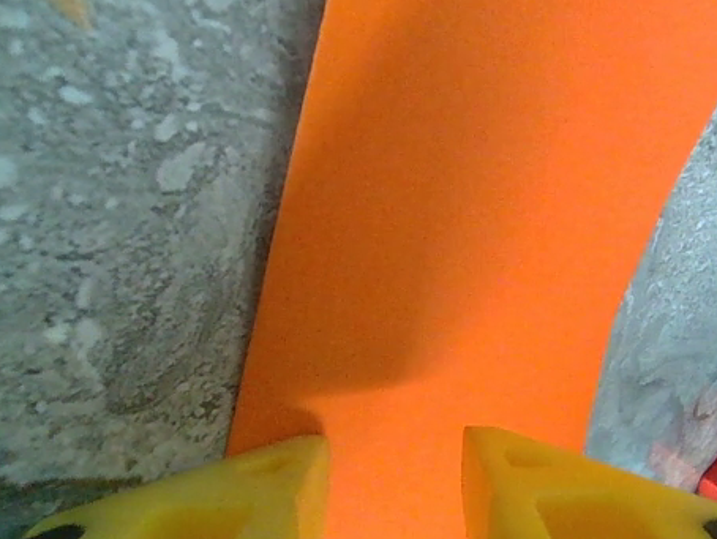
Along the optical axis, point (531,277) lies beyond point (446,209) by 23 millimeters.
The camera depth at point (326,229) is 72 millimeters.
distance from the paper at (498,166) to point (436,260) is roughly 16 millimeters
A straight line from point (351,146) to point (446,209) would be 20 millimeters long.
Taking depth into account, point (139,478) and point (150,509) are 5 millimeters apart.
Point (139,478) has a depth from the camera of 74 millimeters.
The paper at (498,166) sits 85 millimeters from the camera.
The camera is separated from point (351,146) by 68 millimeters.
